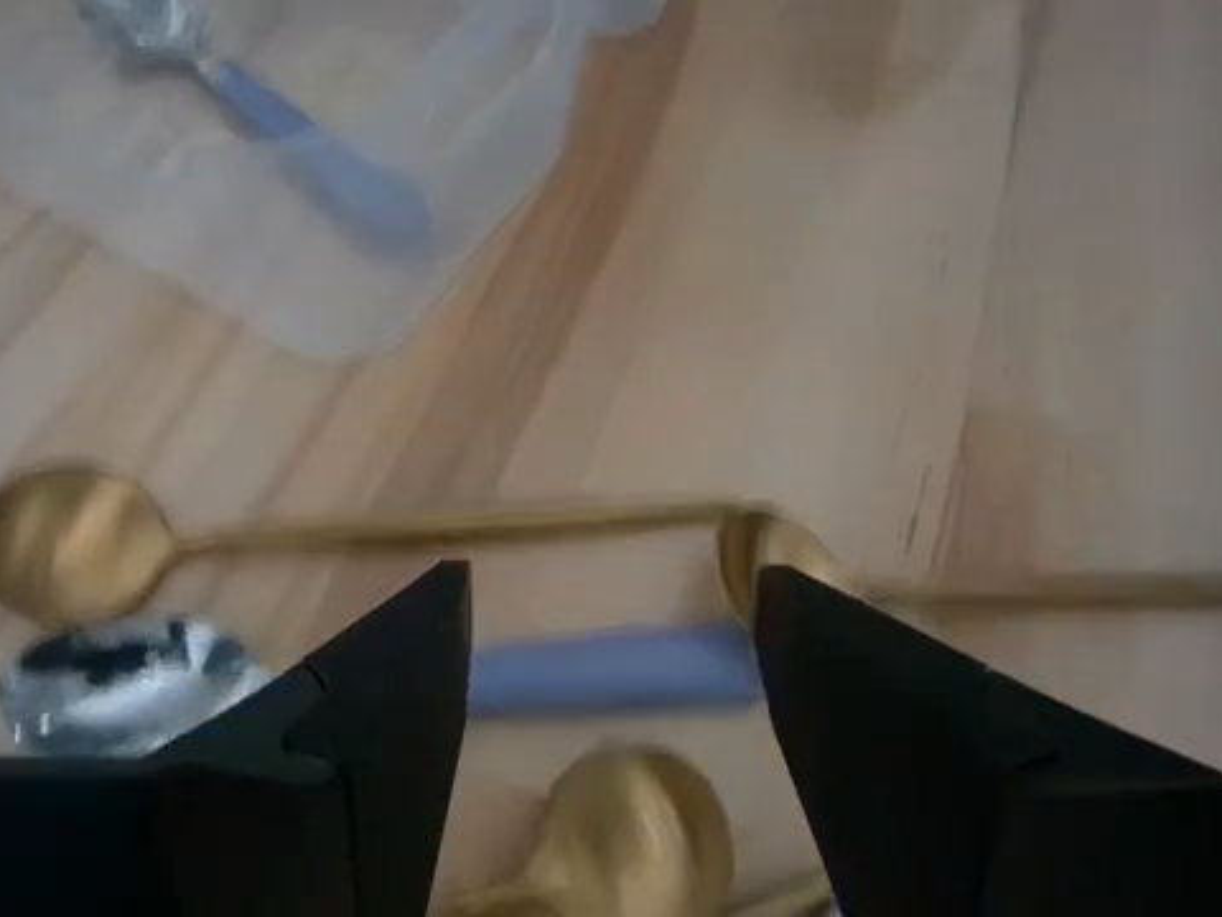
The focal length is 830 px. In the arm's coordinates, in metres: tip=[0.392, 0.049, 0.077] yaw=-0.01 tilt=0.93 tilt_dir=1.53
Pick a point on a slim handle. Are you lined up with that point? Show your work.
Slim handle: at (372, 199)
Spot straight below the gripper: (585, 753)
Gap right in the image: about -0.063 m
Gap up in the image: about 0.162 m
Image right, in the arm's axes = (cos(yaw), sin(yaw)) = (cos(-0.01), sin(-0.01)) = (1.000, -0.010)
Image up, in the arm's axes = (-sin(yaw), cos(yaw)) = (0.010, 1.000)
Move = gap right * image right + gap up * image up = -0.063 * (1.000, -0.010) + 0.162 * (0.010, 1.000) = (-0.061, 0.163) m
New position = tip + move = (0.392, 0.049) + (-0.061, 0.163) = (0.331, 0.212) m
Length of the move = sqrt((-0.061)^2 + 0.163^2) = 0.174 m
Lined up (within 0.02 m)? 0.174 >= 0.02, so no
